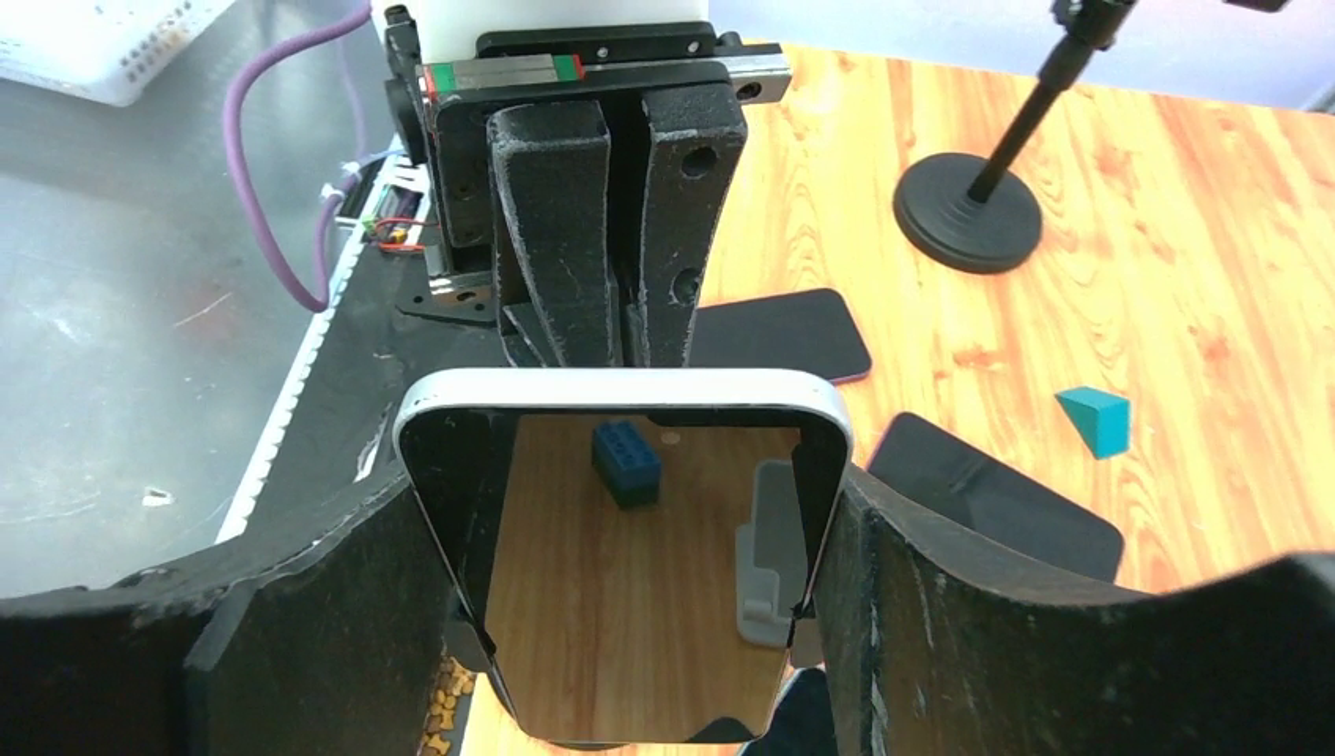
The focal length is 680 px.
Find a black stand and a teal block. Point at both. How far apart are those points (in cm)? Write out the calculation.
Black stand: pixel (965, 205), depth ≈ 50.2 cm
Teal block: pixel (1096, 410), depth ≈ 41.8 cm
Gap across the image ≈ 15.5 cm
Depth gap = 50.2 - 41.8 = 8.4 cm
Straight-line distance = sqrt(gap across the image^2 + depth gap^2) = sqrt(15.5^2 + 8.4^2) = 17.6 cm
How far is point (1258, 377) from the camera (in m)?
0.465
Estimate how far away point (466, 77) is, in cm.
12.7
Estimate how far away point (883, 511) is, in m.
0.095
